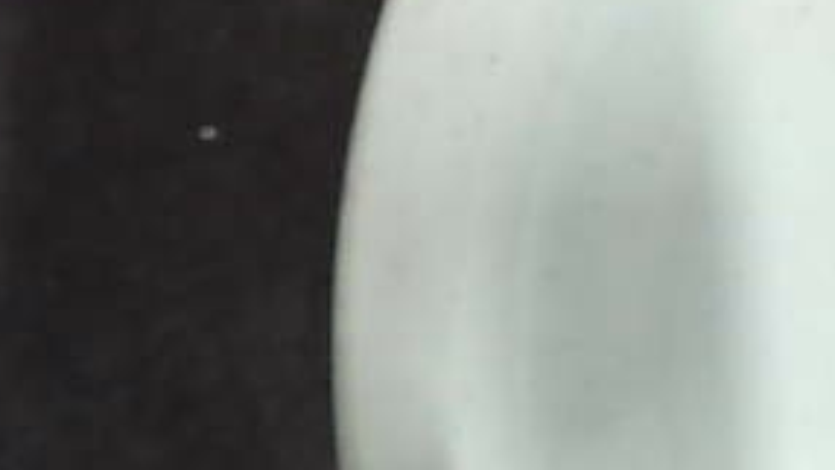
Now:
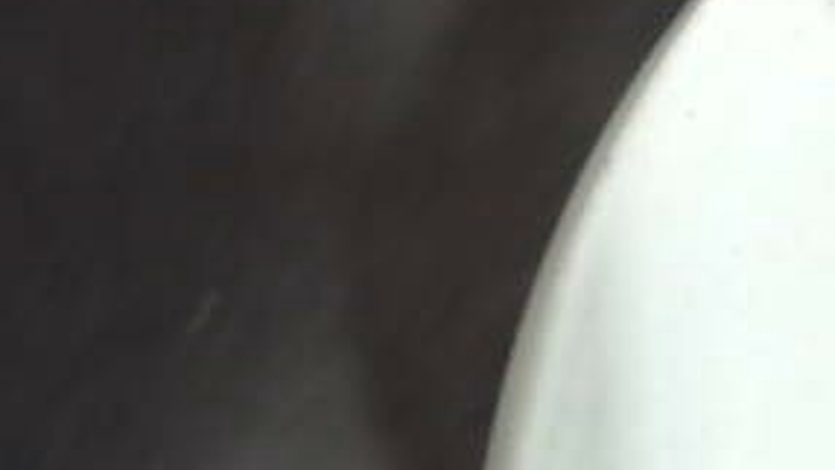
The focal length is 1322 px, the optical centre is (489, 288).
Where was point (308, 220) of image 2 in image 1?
[331, 16]
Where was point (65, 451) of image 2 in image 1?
[42, 310]
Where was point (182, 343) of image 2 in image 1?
[181, 173]
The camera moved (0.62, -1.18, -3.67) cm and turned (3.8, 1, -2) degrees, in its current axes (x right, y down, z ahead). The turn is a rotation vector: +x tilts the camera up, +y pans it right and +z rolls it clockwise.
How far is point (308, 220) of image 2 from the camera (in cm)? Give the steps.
Same point in image 1: (331, 16)
Lens distortion: small
Without the rotation = (331, 16) rotated by (-3.8, -1, 2) degrees = (317, 100)
Parallax in y = 100 - 220 = -120 px
Pixels from centre = 100 - 288 = -188 px
Depth = (focal length · move down - pixels from centre · move ahead) / parallax = (1322 · (-1.18) - (-188) · (-3.67)) / (-120) = (-1559.96 - 689.96) / (-120) = -2249.92 / (-120) = 18.7 cm
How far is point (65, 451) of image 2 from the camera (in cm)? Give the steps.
Same point in image 1: (42, 310)
Lens distortion: small
Without the rotation = (42, 310) rotated by (-3.8, -1, 2) degrees = (13, 382)
Parallax in y = 382 - 451 = -69 px
Pixels from centre = 382 - 288 = 94 px
Depth = (focal length · move down - pixels from centre · move ahead) / parallax = (1322 · (-1.18) - 94 · (-3.67)) / (-69) = (-1559.96 - (-344.98)) / (-69) = -1214.98 / (-69) = 17.6 cm
